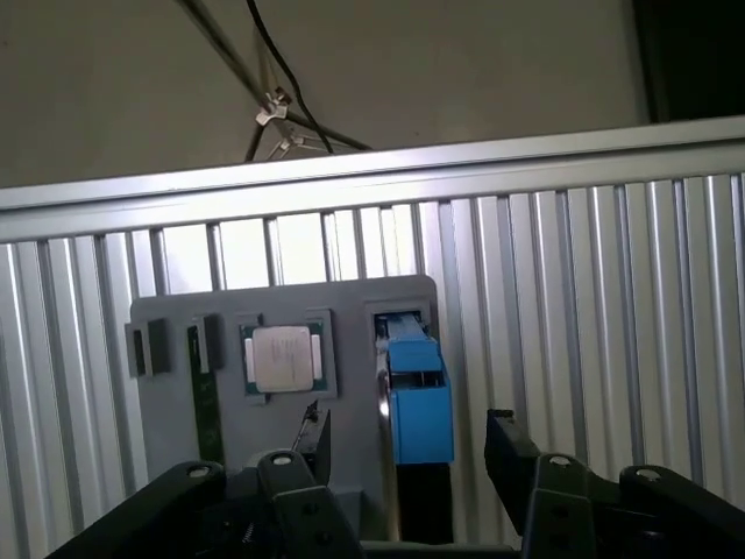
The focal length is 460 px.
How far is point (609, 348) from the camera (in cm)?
31.2
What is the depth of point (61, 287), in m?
0.312
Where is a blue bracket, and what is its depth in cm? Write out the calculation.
Position in the image: (420, 383)
Edges: (391, 391), (450, 385)
Size in pixels = √((450 − 391)² + (391 − 385)²) = 59 px
Real size ≈ 2.0 cm
Depth = focal length × real size / size in pixels = 460 × 2.0 / 59 = 15.6 cm
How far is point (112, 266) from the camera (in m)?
0.312
